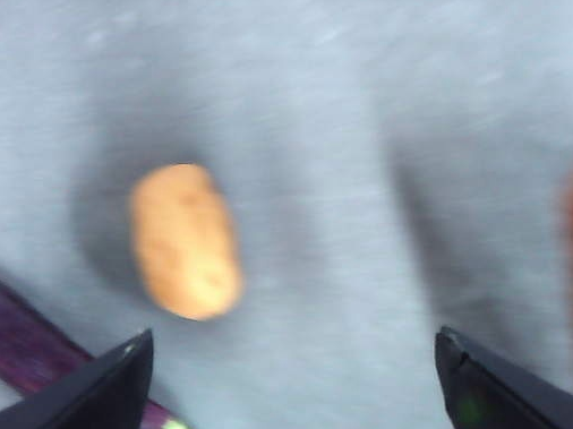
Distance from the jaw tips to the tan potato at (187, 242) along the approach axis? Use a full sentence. The approach depth from the fingertips to the tan potato at (187, 242) is about 16.6 cm.
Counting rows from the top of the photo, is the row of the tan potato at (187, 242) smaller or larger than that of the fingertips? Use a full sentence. The row number is smaller for the tan potato at (187, 242).
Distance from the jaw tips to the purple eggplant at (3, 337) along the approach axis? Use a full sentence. The approach depth from the fingertips to the purple eggplant at (3, 337) is about 12.2 cm.
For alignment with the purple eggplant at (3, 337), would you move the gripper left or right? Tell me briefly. The purple eggplant at (3, 337) lies to the gripper's left.
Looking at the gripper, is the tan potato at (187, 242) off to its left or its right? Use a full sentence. The lateral correction needed for the tan potato at (187, 242) is to the left.
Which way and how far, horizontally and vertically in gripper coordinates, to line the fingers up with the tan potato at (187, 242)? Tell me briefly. Move the gripper 6.4 cm left and 3.3 cm down.
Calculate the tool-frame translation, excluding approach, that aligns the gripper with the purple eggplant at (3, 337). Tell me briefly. Move 15.4 cm left and 7.1 cm down.
